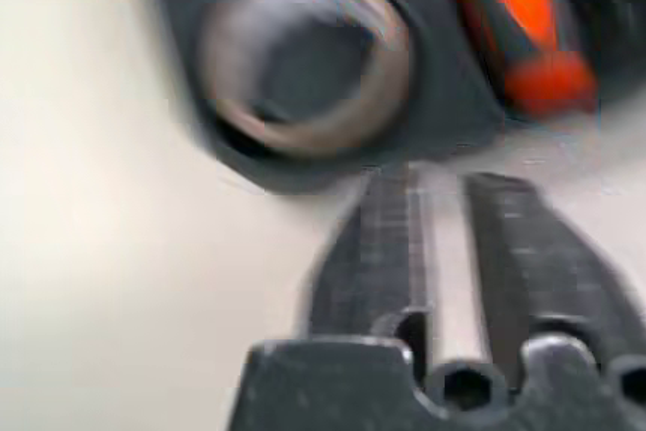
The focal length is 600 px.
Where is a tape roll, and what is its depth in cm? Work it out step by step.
Location: (266, 5)
Edges: (202, 79), (410, 44)
Apparent size = √((410 − 202)² + (79 − 44)²) = 211 px
Real size ≈ 5.6 cm
Depth = focal length × real size / apparent size = 600 × 5.6 / 211 = 15.9 cm
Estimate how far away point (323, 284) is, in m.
0.075
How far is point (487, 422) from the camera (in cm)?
5.1
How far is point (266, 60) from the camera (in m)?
0.159
